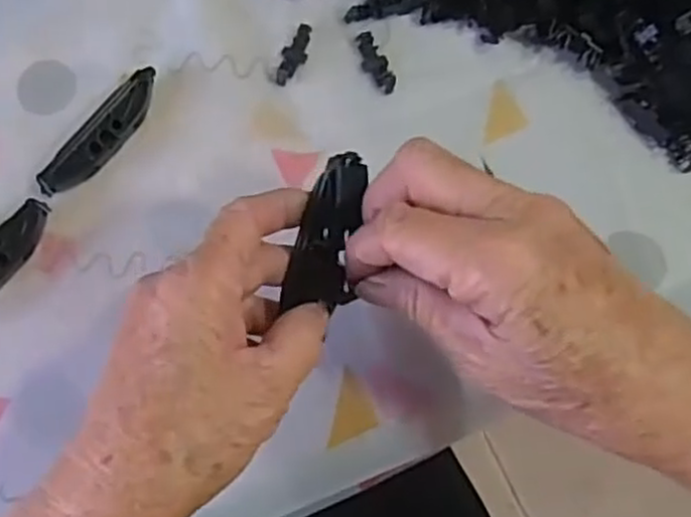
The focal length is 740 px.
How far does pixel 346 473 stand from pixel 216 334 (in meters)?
0.13

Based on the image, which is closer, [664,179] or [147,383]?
[147,383]

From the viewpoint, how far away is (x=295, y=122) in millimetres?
379

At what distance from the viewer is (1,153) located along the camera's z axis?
0.36 metres

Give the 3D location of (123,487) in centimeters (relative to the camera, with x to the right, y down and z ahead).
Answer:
(-7.0, 7.1, 23.2)

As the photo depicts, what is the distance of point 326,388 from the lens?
0.36m

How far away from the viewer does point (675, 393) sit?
245mm

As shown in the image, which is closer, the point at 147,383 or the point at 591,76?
the point at 147,383

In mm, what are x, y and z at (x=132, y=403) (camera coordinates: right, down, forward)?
(-70, 47, 241)

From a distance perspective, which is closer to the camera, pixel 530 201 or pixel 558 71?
pixel 530 201

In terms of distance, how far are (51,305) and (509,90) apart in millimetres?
257

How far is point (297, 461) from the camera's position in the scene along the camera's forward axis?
0.35m

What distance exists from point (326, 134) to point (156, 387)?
0.591 ft

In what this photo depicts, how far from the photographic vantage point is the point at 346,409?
1.159ft

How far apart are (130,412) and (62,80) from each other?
21.1 centimetres

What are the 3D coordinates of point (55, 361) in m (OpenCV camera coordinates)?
(-0.139, 0.049, 0.347)

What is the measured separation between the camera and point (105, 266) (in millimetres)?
356

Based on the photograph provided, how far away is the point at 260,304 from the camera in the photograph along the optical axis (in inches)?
12.28

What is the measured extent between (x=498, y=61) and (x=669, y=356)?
0.20 m

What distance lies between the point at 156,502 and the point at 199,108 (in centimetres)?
21.1

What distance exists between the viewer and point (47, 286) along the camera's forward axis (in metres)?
0.35
